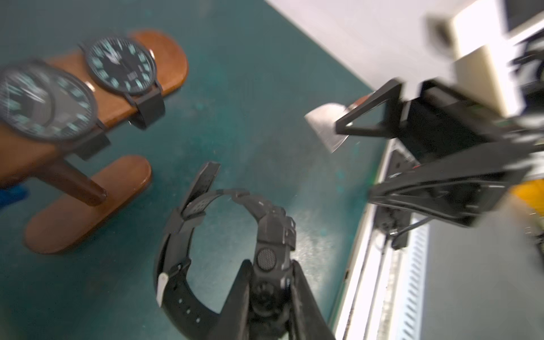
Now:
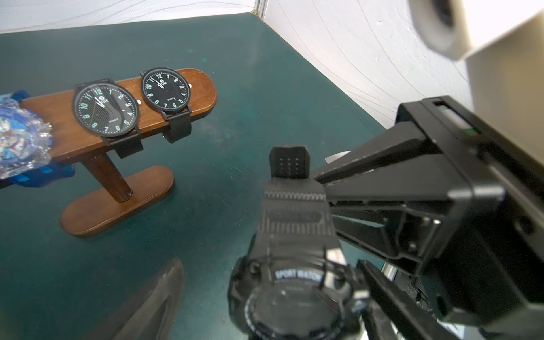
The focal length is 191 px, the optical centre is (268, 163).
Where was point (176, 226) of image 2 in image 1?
[167, 215]
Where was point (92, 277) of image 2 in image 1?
[88, 289]
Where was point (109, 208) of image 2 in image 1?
[83, 215]
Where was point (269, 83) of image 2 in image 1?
[233, 36]
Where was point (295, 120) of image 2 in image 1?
[269, 78]
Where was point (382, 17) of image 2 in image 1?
out of view
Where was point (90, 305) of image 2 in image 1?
[96, 316]
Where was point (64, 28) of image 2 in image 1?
out of view
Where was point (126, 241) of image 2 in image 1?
[115, 244]
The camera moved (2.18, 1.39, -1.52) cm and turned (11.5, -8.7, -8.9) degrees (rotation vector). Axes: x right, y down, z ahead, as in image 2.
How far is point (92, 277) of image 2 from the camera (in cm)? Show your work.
In image 1: (88, 289)
Lens distortion: small, but non-square pixels can throw off triangulation
Depth ≈ 21.1 cm
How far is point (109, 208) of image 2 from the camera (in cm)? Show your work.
In image 1: (83, 215)
Lens distortion: small
Without the rotation = (83, 215) rotated by (-11.5, 8.7, 8.9) degrees = (116, 223)
Disparity in y = 223 - 208 = 15 px
Pixels from centre = 223 - 163 = 60 px
Depth = (focal length * move down - pixels from centre * move ahead) / disparity = (191 * 1.39 - 60 * (-1.52)) / 15 = (265.49 - (-91.2)) / 15 = 356.69 / 15 = 23.8 cm
